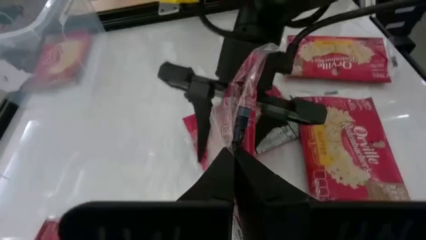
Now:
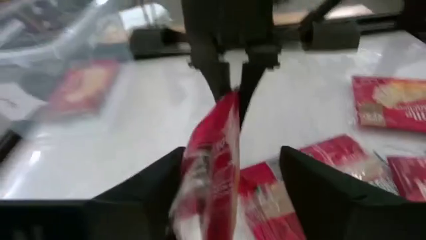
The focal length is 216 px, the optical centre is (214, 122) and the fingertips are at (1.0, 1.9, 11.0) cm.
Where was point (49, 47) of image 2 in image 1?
[27, 27]
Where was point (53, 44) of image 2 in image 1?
[31, 25]
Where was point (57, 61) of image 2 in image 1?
[36, 38]
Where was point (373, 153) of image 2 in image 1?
[288, 96]
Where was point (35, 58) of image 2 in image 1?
[18, 38]
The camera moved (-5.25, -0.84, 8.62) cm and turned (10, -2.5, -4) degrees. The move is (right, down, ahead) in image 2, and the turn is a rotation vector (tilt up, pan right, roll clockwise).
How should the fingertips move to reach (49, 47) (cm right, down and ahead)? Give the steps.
In image 1: (27, 27)
Lens distortion: small, but the point shifts too little to triangulate reliably
Estimated depth: about 22.5 cm
Right of the camera: about -17.4 cm
Down from the camera: about -7.9 cm
From the fingertips = (right, down, depth) - fingertips = (-17.4, -7.9, 22.5) - (1.0, 1.9, 11.0) = (-18.4, -9.8, 11.5) cm
Would the fingertips close on that exact spot? no
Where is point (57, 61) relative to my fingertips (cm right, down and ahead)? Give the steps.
In image 1: (36, 38)
Lens distortion: small, but the point shifts too little to triangulate reliably
Estimated depth: about 23.9 cm
Right of the camera: about -17.6 cm
Down from the camera: about -6.9 cm
From the fingertips = (right, down, depth) - fingertips = (-17.6, -6.9, 23.9) - (1.0, 1.9, 11.0) = (-18.6, -8.8, 12.9) cm
Would the fingertips close on that exact spot? no
